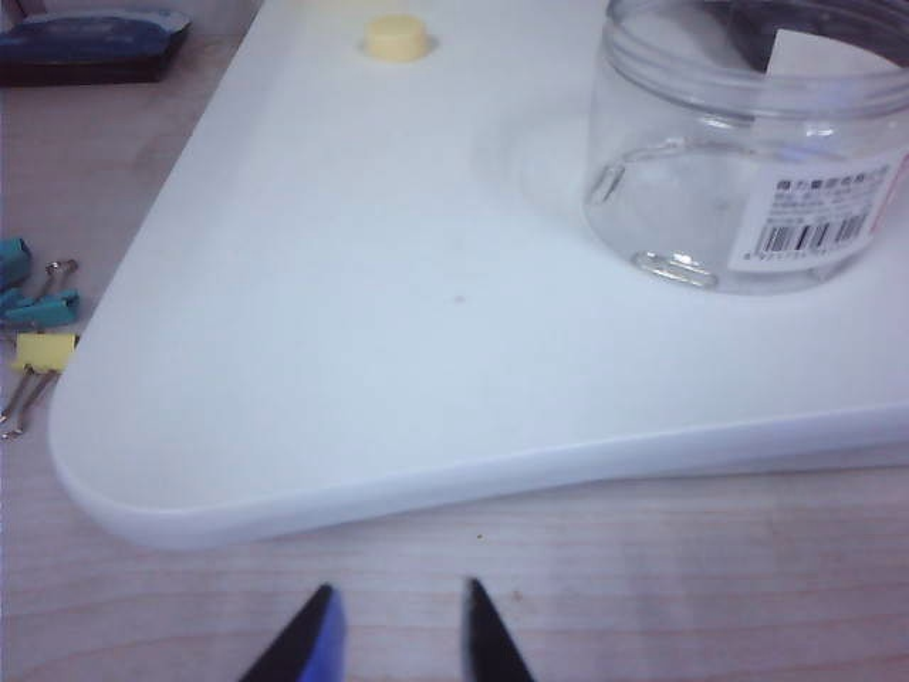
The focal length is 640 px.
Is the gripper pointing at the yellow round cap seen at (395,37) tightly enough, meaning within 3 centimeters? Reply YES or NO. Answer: NO
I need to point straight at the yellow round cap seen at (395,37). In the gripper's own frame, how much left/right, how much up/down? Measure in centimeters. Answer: 3.0 centimeters left and 5.5 centimeters up
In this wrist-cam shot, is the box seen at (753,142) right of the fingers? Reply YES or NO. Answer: YES
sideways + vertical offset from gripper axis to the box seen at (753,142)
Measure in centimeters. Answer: 8.4 centimeters right and 4.2 centimeters up
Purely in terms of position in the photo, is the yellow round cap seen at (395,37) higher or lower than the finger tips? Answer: Higher
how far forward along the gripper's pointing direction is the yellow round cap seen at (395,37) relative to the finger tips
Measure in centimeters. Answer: Approx. 30.3 centimeters
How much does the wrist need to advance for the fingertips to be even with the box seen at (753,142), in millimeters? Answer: Approx. 112 millimeters
